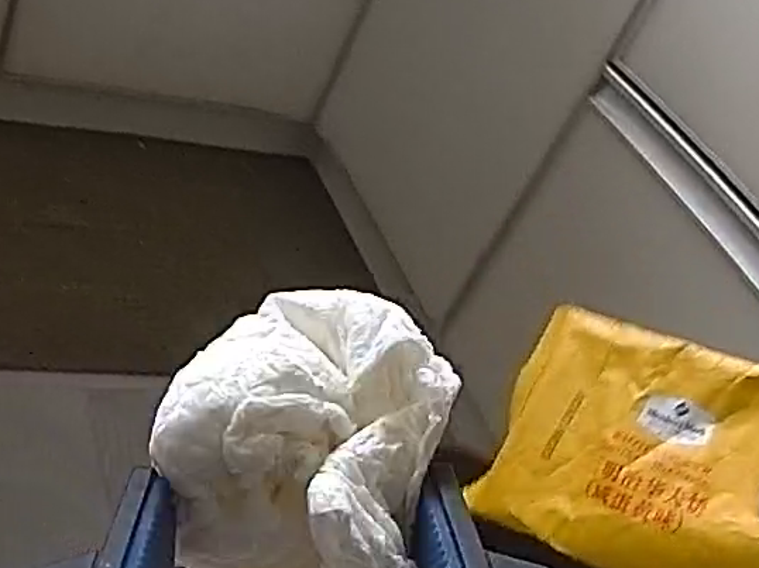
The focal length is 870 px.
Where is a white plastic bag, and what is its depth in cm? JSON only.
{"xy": [294, 440], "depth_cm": 11.1}
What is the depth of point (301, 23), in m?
0.988
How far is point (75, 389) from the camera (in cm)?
74.0
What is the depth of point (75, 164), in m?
0.981
